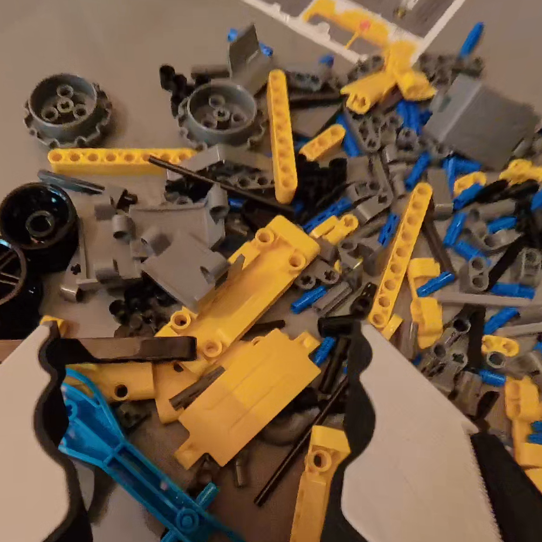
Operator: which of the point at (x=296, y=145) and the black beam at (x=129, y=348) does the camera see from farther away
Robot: The point at (x=296, y=145) is further away.
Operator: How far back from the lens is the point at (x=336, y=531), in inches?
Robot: Estimated at 2.6 inches.
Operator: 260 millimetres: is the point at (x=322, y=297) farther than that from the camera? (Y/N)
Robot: N.
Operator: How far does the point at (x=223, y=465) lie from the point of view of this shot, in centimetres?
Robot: I'd say 15.0 centimetres.
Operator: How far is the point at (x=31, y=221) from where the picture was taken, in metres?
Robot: Roughly 0.173 metres.
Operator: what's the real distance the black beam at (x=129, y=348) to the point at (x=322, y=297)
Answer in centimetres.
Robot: About 8.0 centimetres, straight-line.
